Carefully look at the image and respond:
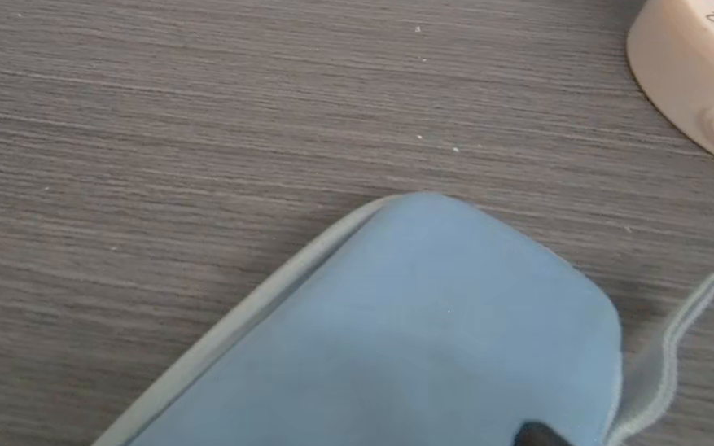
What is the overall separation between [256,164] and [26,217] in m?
0.091

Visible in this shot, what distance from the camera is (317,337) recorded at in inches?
5.80

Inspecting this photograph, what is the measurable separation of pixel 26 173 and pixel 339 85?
0.465 feet

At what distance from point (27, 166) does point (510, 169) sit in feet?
0.649

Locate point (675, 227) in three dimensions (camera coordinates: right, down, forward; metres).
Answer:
(0.118, -0.001, 0.246)

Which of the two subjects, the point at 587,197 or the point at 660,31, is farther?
the point at 660,31

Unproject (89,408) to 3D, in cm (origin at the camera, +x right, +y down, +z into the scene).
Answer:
(-8.0, 5.2, 15.7)

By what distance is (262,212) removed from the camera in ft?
0.680

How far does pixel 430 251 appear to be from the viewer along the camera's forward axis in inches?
6.79

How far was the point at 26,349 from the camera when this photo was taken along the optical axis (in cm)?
16.0

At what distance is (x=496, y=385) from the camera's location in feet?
0.499

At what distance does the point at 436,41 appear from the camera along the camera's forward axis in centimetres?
28.4

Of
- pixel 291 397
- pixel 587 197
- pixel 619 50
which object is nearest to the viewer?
pixel 291 397

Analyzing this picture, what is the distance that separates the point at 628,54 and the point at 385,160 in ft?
0.491

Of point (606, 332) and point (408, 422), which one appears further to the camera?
point (606, 332)

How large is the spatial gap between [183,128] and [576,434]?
16.3 centimetres

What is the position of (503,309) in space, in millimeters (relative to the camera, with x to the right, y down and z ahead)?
(37, 21, 165)

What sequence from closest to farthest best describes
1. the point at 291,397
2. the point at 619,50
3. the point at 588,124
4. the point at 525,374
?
the point at 291,397 < the point at 525,374 < the point at 588,124 < the point at 619,50

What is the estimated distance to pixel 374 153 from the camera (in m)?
0.234

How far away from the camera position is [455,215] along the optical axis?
18.3 centimetres

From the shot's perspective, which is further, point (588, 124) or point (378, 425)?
point (588, 124)

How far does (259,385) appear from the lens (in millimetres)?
136

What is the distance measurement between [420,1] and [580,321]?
0.192 meters
